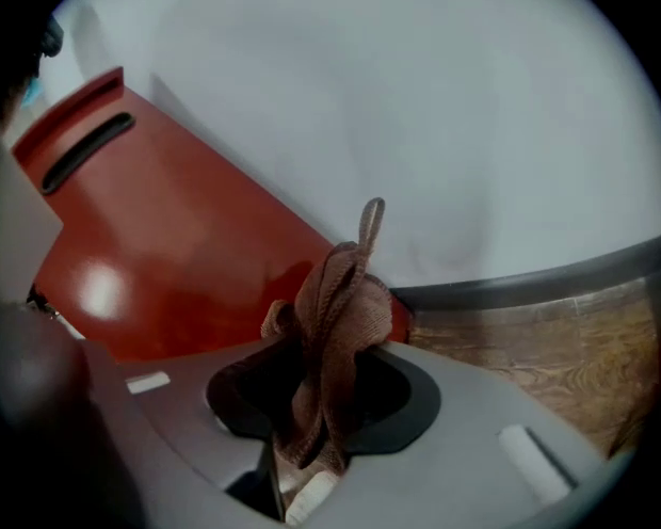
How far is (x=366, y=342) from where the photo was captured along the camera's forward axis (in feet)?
0.253

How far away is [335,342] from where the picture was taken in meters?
0.082

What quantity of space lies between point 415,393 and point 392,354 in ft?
0.072

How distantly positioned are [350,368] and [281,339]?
4.0 cm

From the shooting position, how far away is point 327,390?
78 mm

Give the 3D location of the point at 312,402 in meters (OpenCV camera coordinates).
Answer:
(-0.011, 0.086, 0.082)

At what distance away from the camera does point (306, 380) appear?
8.8 centimetres

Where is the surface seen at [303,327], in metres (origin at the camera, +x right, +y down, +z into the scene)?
(-0.016, 0.038, 0.093)

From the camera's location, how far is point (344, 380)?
0.077 m

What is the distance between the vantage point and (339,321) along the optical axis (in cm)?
8.5

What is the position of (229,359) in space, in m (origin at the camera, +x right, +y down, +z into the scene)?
(-0.043, 0.041, 0.056)

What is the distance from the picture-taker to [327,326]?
0.274ft

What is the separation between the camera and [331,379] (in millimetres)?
78

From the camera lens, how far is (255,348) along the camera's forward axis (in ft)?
0.226
